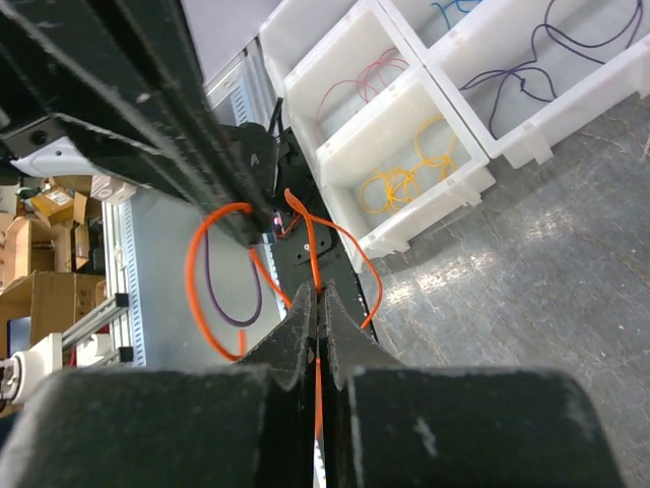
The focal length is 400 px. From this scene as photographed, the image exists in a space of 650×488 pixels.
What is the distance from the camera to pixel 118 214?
2.854ft

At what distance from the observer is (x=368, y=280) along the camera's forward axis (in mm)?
468

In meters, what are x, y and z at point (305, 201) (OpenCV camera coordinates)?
(-0.024, -0.057, 0.528)

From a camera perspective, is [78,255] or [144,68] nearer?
[144,68]

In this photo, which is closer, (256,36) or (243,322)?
(243,322)

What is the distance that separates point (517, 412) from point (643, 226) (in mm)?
379

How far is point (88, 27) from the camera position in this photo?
101 millimetres

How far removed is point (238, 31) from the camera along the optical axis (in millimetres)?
653

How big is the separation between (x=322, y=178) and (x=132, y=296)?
528 mm

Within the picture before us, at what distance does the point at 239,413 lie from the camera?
0.038 m

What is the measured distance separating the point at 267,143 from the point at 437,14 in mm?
252

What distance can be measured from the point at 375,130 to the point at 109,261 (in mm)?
704

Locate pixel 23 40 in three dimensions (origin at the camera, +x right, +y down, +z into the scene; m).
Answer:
(-0.088, -0.060, 0.116)

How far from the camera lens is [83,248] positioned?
2454 mm

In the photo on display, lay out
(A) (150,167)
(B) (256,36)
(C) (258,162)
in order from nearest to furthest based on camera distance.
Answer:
(A) (150,167), (C) (258,162), (B) (256,36)

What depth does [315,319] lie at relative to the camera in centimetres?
11.4

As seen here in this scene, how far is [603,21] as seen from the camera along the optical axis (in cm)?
35.4

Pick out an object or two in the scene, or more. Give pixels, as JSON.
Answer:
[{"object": "yellow cables", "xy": [401, 183]}, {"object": "orange cable", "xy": [225, 209]}]
